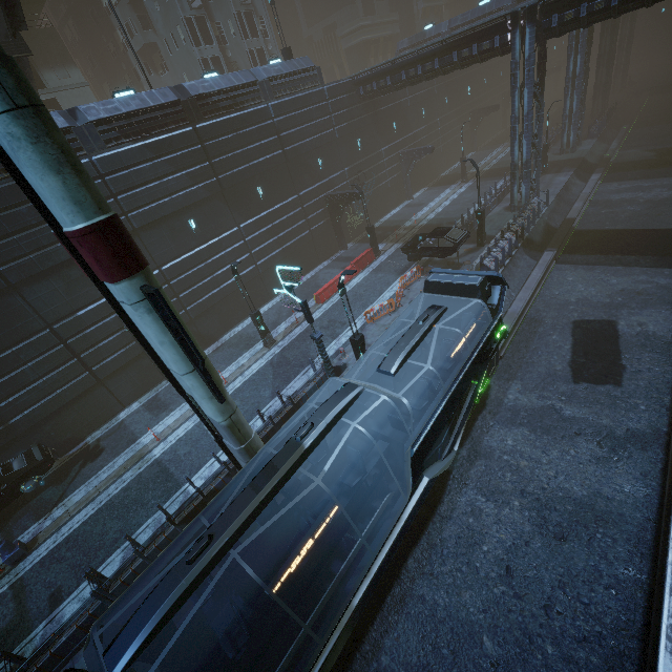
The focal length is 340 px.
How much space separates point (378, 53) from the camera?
5019 centimetres

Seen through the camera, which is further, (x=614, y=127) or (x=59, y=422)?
(x=614, y=127)

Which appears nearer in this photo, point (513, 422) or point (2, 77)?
point (2, 77)

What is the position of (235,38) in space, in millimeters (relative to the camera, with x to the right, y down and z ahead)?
(-10333, -30676, 34625)

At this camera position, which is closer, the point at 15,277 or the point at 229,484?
the point at 229,484

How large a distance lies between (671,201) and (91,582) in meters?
37.3

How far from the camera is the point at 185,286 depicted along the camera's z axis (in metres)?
20.8

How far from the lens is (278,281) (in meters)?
26.4

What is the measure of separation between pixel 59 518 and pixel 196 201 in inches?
685

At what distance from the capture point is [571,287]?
1875 cm

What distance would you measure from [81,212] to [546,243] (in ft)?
85.0

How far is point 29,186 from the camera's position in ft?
20.1

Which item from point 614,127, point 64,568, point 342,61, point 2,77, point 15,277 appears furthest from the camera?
point 342,61

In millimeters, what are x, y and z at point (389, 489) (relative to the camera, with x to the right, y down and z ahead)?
(1420, 4120, 9000)

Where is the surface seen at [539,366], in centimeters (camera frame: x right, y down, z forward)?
(904, 138, 1495)

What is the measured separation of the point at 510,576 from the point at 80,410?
68.2 ft

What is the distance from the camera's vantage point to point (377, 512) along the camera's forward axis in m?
8.09

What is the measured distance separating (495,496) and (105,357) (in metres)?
19.7

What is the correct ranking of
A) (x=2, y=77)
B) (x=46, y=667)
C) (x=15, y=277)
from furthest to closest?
1. (x=15, y=277)
2. (x=46, y=667)
3. (x=2, y=77)

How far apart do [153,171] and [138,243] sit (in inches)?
157

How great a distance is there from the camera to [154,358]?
329 inches

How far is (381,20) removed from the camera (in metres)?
47.8

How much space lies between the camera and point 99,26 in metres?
37.6
